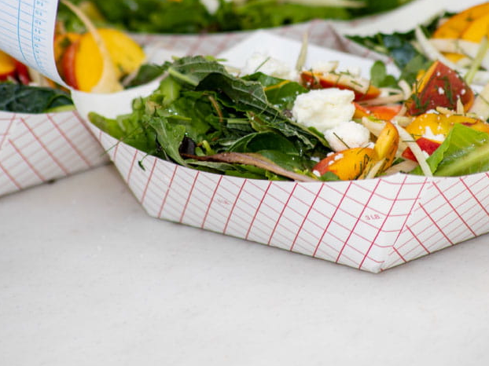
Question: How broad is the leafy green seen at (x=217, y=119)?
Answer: Just about 1.6 in.

